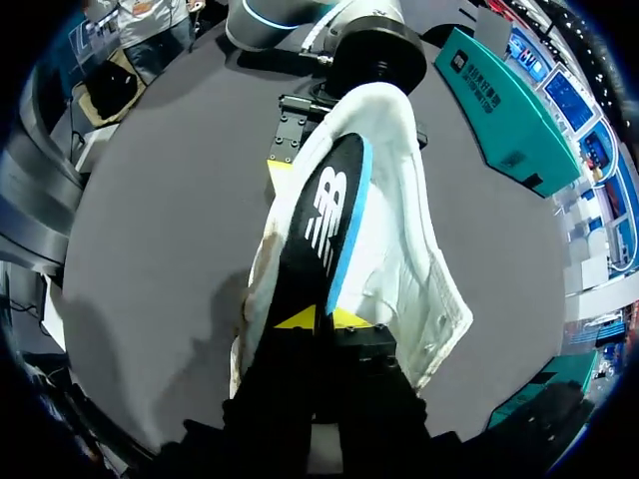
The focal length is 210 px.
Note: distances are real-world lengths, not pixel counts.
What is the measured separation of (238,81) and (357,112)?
252mm

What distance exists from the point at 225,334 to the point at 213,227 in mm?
92

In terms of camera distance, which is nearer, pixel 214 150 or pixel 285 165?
pixel 285 165

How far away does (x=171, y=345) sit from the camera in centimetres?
12.6

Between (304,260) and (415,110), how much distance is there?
0.306 metres

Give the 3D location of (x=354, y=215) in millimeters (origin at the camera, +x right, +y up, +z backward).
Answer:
(13, 7, -93)

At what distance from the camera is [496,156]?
246 millimetres

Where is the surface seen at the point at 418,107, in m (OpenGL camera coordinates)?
(0.154, 0.200, -0.278)

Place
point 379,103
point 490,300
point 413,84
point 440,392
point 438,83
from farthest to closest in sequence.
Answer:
point 438,83, point 490,300, point 440,392, point 413,84, point 379,103

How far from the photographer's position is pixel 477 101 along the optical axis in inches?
10.42

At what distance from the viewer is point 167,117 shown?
197mm

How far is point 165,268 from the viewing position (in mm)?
147

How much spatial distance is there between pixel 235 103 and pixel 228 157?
3.63 inches

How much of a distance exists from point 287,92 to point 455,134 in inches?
10.66

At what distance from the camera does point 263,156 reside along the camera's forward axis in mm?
198

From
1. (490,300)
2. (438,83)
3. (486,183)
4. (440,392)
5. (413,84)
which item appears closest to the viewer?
(413,84)

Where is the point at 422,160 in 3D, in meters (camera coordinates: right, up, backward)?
(0.124, 0.088, -0.236)

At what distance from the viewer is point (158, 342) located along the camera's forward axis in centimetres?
12.3

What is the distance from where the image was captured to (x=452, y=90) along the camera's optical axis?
33.5cm

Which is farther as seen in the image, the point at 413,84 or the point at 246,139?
the point at 246,139

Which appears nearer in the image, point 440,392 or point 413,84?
point 413,84

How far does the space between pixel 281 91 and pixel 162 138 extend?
0.547 ft

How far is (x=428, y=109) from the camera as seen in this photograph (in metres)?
0.283
